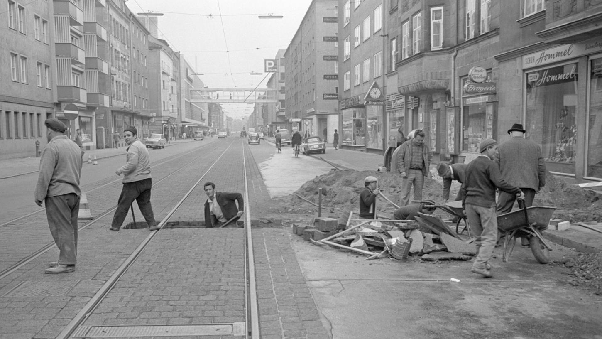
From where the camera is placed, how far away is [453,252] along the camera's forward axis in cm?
763

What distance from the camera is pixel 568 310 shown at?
17.3 feet

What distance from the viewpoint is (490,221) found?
6.63 m

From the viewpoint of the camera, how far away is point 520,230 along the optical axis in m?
7.23

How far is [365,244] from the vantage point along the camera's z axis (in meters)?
7.93

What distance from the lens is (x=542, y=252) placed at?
7.17 meters

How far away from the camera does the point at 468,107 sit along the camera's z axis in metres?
21.8

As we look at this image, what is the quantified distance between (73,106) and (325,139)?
4682 centimetres

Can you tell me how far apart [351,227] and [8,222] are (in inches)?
258

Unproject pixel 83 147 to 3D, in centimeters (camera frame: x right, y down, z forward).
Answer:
(-1610, -161, 4066)

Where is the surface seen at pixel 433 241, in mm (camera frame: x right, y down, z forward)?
(1933, 1059, 8039)

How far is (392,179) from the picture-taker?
15.1 m

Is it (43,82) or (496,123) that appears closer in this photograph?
(496,123)

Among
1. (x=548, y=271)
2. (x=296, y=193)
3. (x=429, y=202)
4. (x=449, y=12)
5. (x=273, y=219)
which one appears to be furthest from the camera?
(x=449, y=12)

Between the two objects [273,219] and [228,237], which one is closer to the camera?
[228,237]

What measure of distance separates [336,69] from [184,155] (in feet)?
115

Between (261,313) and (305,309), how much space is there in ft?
1.41

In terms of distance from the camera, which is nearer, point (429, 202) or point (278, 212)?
point (429, 202)

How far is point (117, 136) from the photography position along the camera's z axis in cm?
5262

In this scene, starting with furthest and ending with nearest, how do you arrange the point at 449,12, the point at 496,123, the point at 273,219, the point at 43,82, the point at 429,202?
the point at 43,82 → the point at 449,12 → the point at 496,123 → the point at 273,219 → the point at 429,202

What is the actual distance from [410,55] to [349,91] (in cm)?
1905

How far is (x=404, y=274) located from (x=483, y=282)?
0.91 meters

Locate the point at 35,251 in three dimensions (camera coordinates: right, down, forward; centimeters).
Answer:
(-372, 115, 768)
